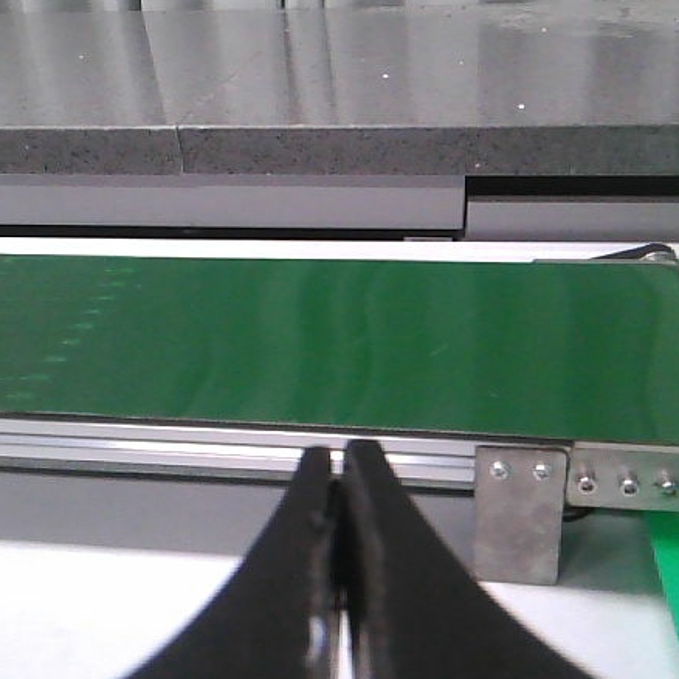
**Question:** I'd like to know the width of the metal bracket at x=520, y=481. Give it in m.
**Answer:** 0.032 metres.

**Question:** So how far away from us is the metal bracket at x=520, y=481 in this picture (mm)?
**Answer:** 294 millimetres.

